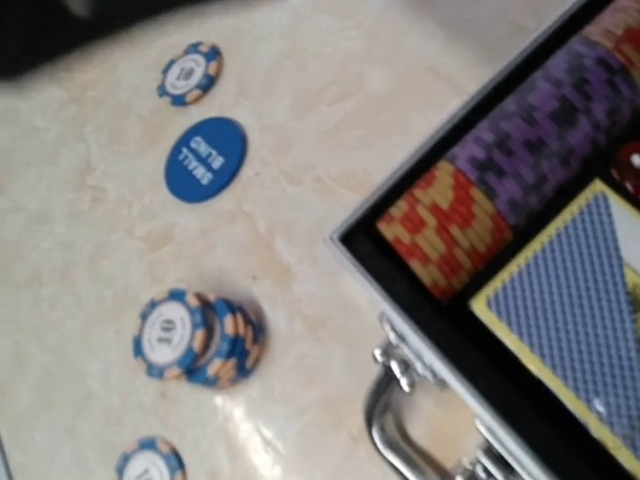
[request] In normalised coordinates running from -1 at the right edge to +1 at the left edge, is the blue round button at [208, 155]'s horizontal coordinate positive or negative?
[reply] Positive
[request] In normalised coordinates running from -1 at the left edge to +1 at the right edge, is the blue round button at [208, 155]'s horizontal coordinate positive or negative?
[reply] Negative
